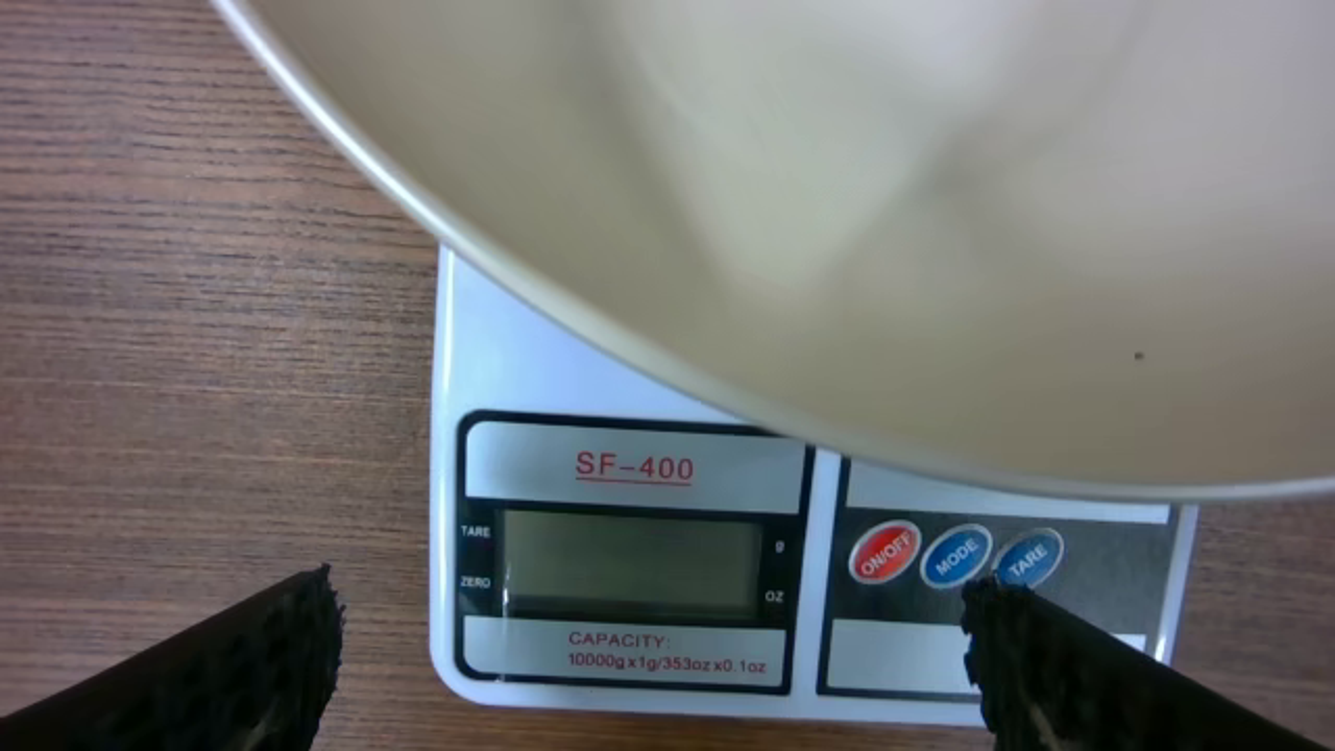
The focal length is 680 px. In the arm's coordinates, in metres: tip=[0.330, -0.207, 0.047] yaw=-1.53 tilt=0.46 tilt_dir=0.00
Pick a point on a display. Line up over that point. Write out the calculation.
Display: pixel (595, 564)
Spot straight below the gripper: (659, 551)
Error right in the picture: about -0.012 m
Error up in the picture: about -0.003 m
Picture right, in the arm's axes = (cos(yaw), sin(yaw)) = (cos(-1.53), sin(-1.53)) = (0.041, -0.999)
Picture up, in the arm's axes = (-sin(yaw), cos(yaw)) = (0.999, 0.041)
Move = error right * picture right + error up * picture up = -0.012 * (0.041, -0.999) + (-0.003) * (0.999, 0.041) = (-0.003, 0.012) m
New position = tip + move = (0.330, -0.207) + (-0.003, 0.012) = (0.327, -0.195) m
Length of the move = sqrt((-0.003)^2 + 0.012^2) = 0.012 m
Already lined up (within 0.02 m)? 0.012 < 0.02, so yes
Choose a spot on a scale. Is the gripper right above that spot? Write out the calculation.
Scale: pixel (693, 570)
Spot straight below the gripper: (659, 551)
Error right in the picture: about 0.007 m
Error up in the picture: about -0.004 m
Picture right, in the arm's axes = (cos(yaw), sin(yaw)) = (cos(-1.53), sin(-1.53)) = (0.041, -0.999)
Picture up, in the arm's axes = (-sin(yaw), cos(yaw)) = (0.999, 0.041)
Move = error right * picture right + error up * picture up = 0.007 * (0.041, -0.999) + (-0.004) * (0.999, 0.041) = (-0.004, -0.007) m
New position = tip + move = (0.330, -0.207) + (-0.004, -0.007) = (0.326, -0.214) m
Length of the move = sqrt((-0.004)^2 + (-0.007)^2) = 0.008 m
Lined up (within 0.02 m)? 0.008 < 0.02, so yes
